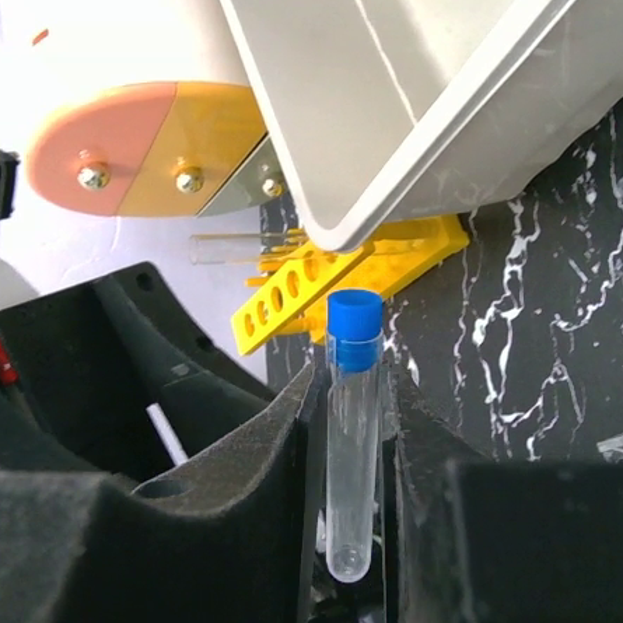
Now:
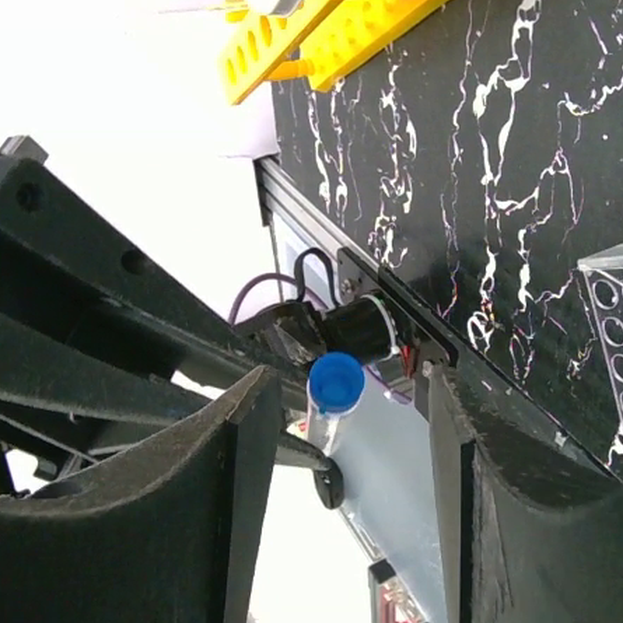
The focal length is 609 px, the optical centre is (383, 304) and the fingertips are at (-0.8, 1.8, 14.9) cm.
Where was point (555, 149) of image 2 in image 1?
[553, 361]
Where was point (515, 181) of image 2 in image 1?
[519, 394]
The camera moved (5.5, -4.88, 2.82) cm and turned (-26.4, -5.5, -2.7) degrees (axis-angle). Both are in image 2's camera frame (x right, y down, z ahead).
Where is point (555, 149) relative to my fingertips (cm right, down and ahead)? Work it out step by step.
Same point in image 1: (553, 361)
Lens distortion: small
With the camera's turn undone = (553, 361) rotated by (26.4, 5.5, 2.7) degrees = (636, 77)
Disparity in x = 636 - 555 = 81 px
Pixels from centre = 636 - 383 = 253 px
Depth = (focal length × move right - pixels from centre × move ahead) / disparity = (609 × 5.5 - 253 × 2.82) / 81 = (3349.5 - 713.46) / 81 = 2636.04 / 81 = 32.5 cm
Right of the camera = (x - centre x) × depth / focal length = (555 - 383) × 32.5 / 609 = 9.2 cm
Down from the camera = (y - centre y) × depth / focal length = (149 - 304) × 32.5 / 609 = -8.3 cm
Offset = (right, down, depth) - fingertips = (9.2, -8.3, 32.5) - (-0.8, 1.8, 14.9) = (10.0, -10.1, 17.6) cm
Would closing now pinch that exact spot? no
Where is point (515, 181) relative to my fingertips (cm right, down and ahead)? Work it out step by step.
Same point in image 1: (519, 394)
Lens distortion: small
With the camera's turn undone = (519, 394) rotated by (26.4, 5.5, 2.7) degrees = (592, 113)
Disparity in x = 592 - 515 = 77 px
Pixels from centre = 592 - 383 = 209 px
Depth = (focal length × move right - pixels from centre × move ahead) / disparity = (609 × 5.5 - 209 × 2.82) / 77 = (3349.5 - 589.38) / 77 = 2760.12 / 77 = 35.8 cm
Right of the camera = (x - centre x) × depth / focal length = (515 - 383) × 35.8 / 609 = 7.8 cm
Down from the camera = (y - centre y) × depth / focal length = (181 - 304) × 35.8 / 609 = -7.2 cm
Offset = (right, down, depth) - fingertips = (7.8, -7.2, 35.8) - (-0.8, 1.8, 14.9) = (8.6, -9.0, 20.9) cm
Would closing now pinch that exact spot? no
